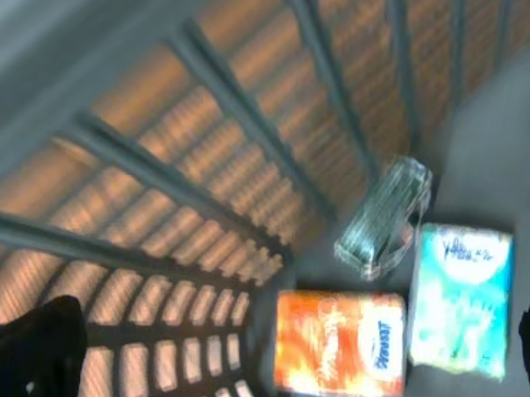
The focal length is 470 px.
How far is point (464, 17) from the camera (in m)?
0.224
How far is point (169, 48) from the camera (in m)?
0.122
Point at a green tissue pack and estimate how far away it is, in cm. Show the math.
Position in the image: (461, 281)
Edges: (456, 371), (465, 227)
Span in pixels = √((465 − 456)² + (371 − 227)²) = 144 px
True span ≈ 7.6 cm
Distance from the camera = focal length × true span ÷ span in pixels = 470 × 7.6 ÷ 144 = 24.8 cm
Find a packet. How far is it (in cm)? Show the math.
Position in the image: (338, 328)
Edges: (276, 342), (403, 347)
Span in pixels = √((403 − 276)² + (347 − 342)²) = 127 px
True span ≈ 7.2 cm
Distance from the camera = focal length × true span ÷ span in pixels = 470 × 7.2 ÷ 127 = 26.6 cm
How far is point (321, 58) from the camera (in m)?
0.168
